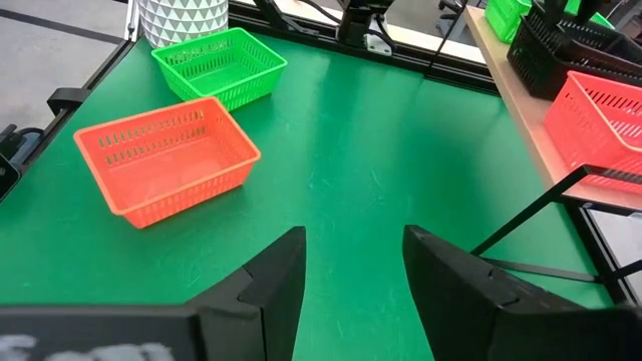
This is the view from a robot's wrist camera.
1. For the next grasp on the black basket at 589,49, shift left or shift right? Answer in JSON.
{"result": "right"}
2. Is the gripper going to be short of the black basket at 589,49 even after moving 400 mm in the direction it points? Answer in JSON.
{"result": false}
